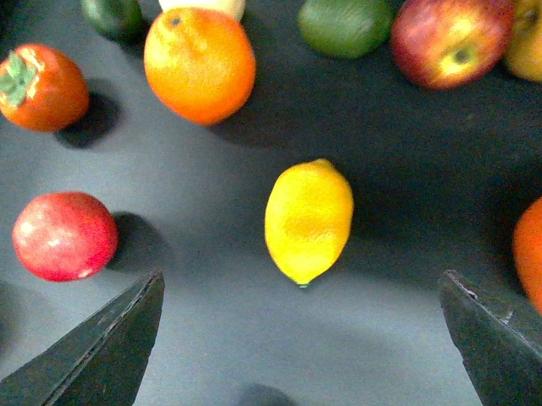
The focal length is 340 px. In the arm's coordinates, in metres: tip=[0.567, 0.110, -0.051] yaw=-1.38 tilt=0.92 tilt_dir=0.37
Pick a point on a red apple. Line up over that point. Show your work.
Red apple: at (64, 232)
Where the gripper would land: (332, 317)
Gap right in the image ≈ -0.206 m
Gap up in the image ≈ 0.062 m
Image right, in the arm's axes = (cos(yaw), sin(yaw)) = (cos(-1.38), sin(-1.38)) = (0.190, -0.982)
Image up, in the arm's axes = (-sin(yaw), cos(yaw)) = (0.982, 0.190)
Move = gap right × image right + gap up × image up = -0.206 × (0.190, -0.982) + 0.062 × (0.982, 0.190) = (0.022, 0.214) m
Target = tip + move = (0.567, 0.110) + (0.022, 0.214) = (0.589, 0.324) m
Length of the move = √(0.022² + 0.214²) = 0.215 m
Lined up to begin with (within 0.02 m)? 0.215 ≥ 0.02, so no
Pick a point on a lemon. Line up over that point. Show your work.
Lemon: at (309, 209)
Where the gripper would land: (332, 317)
Gap right in the image ≈ -0.008 m
Gap up in the image ≈ 0.069 m
Image right, in the arm's axes = (cos(yaw), sin(yaw)) = (cos(-1.38), sin(-1.38)) = (0.190, -0.982)
Image up, in the arm's axes = (-sin(yaw), cos(yaw)) = (0.982, 0.190)
Move = gap right × image right + gap up × image up = -0.008 × (0.190, -0.982) + 0.069 × (0.982, 0.190) = (0.066, 0.021) m
Target = tip + move = (0.567, 0.110) + (0.066, 0.021) = (0.633, 0.131) m
Length of the move = √(0.066² + 0.021²) = 0.069 m
Lined up to begin with (within 0.02 m)? 0.069 ≥ 0.02, so no
